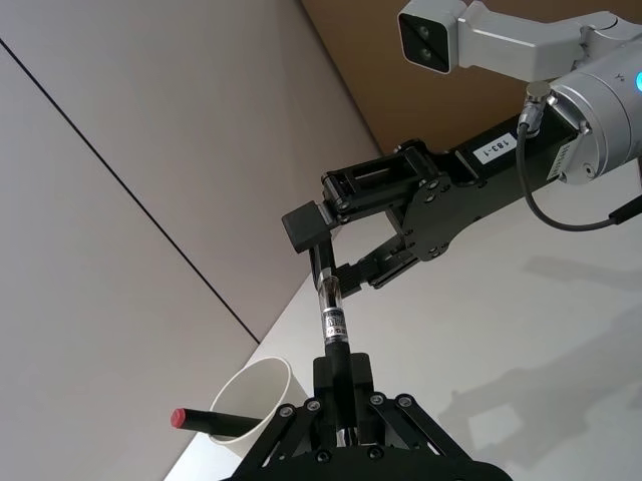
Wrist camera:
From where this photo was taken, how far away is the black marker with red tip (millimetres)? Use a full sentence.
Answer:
Relative to the camera, the black marker with red tip sits at a depth of 319 millimeters.
